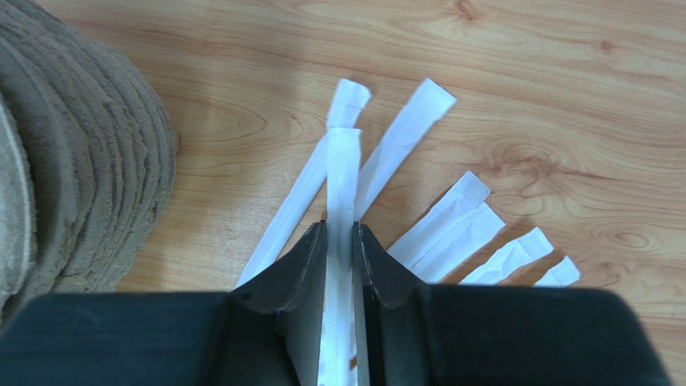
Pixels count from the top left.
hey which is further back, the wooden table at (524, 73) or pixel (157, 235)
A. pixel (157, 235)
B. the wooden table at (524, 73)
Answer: A
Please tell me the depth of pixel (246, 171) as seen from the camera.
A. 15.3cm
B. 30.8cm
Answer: A
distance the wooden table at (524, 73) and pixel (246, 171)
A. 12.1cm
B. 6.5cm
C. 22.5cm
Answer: A
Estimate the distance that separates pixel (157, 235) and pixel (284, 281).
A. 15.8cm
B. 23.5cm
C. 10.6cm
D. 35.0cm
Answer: C
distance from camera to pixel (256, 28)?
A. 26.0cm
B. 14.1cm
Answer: B
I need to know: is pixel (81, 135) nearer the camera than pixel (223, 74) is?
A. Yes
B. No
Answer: A
